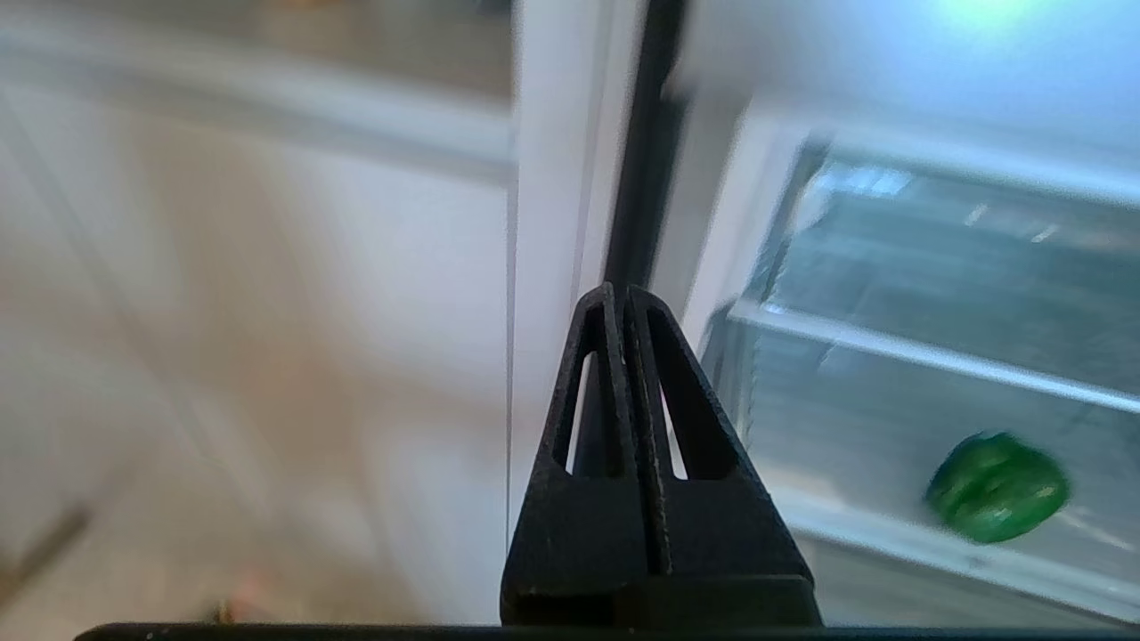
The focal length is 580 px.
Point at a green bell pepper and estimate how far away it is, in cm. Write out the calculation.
Position in the image: (999, 483)
Opposite edges: (955, 530), (1035, 450)
Size in pixels = √((1035 - 955)² + (530 - 450)²) = 113 px
Physical size ≈ 8.6 cm
Depth = focal length × physical size / size in pixels = 580 × 8.6 / 113 = 44.1 cm
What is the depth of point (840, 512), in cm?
46.7
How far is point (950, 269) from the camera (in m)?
0.446
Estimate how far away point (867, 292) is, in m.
0.474
